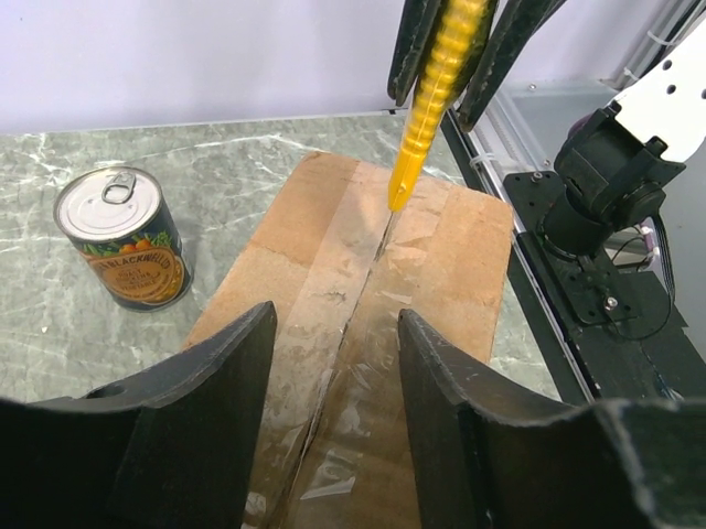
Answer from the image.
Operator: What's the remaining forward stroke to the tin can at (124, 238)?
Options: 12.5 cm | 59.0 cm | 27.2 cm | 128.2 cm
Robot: 12.5 cm
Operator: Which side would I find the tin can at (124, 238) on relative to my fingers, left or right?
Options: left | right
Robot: left
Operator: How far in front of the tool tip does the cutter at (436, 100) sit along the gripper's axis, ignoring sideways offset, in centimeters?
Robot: 1.9 cm
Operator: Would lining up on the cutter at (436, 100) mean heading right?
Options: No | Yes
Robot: Yes
